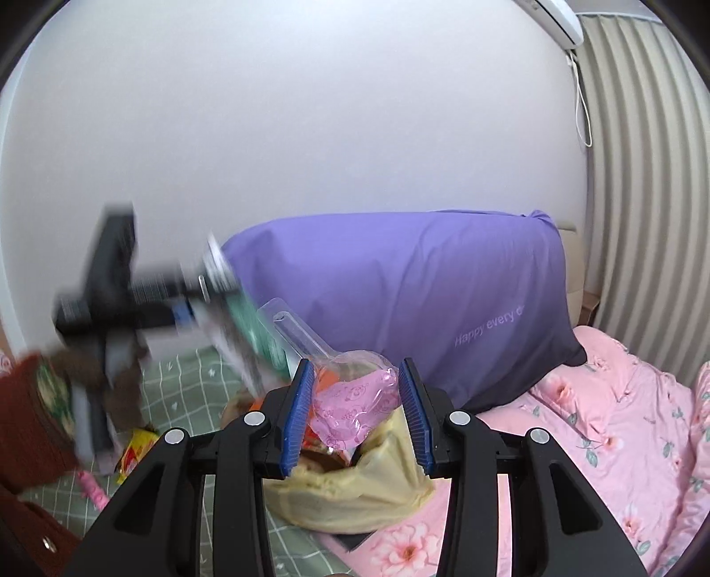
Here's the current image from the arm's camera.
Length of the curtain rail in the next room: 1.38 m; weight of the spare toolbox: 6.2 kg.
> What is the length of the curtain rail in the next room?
The curtain rail in the next room is 1.38 m long.
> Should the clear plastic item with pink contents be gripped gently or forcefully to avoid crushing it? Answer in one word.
Gently
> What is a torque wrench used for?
A torque wrench is used to tighten a bolt or nut to a specific torque.
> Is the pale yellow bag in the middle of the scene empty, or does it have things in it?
It has things in it
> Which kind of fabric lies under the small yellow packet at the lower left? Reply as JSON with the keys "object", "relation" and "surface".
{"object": "small yellow packet", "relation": "on", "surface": "green cloth with a grid pattern"}
> How far into the scene is the purple pillow at (400,302), counting from the camera? (Unit: centimeters) Return JSON.
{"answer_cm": 49.7}
